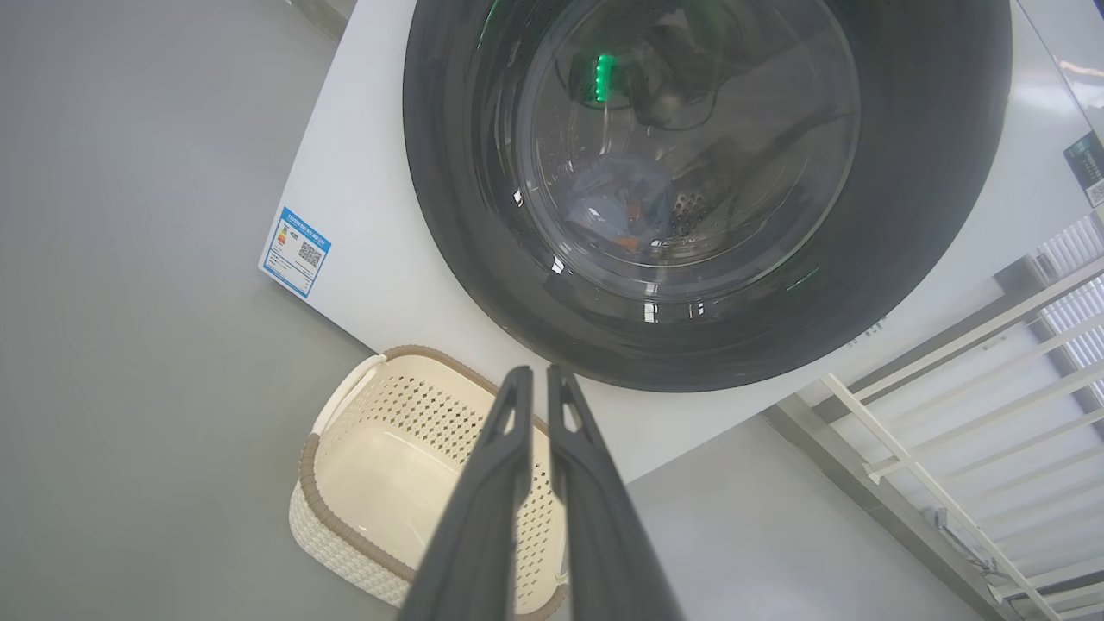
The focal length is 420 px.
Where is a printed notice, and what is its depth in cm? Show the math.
Position in the image: (297, 248)
Edges: (272, 241), (321, 265)
Apparent size = √((321 - 272)² + (265 - 241)²) = 55 px
Real size ≈ 7.0 cm
Depth = focal length × real size / apparent size = 420 × 7.0 / 55 = 53.5 cm
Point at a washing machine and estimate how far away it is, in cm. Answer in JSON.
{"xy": [687, 197], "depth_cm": 40.1}
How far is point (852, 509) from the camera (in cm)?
154.7
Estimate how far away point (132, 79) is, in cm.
60.3
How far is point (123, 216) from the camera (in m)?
0.484
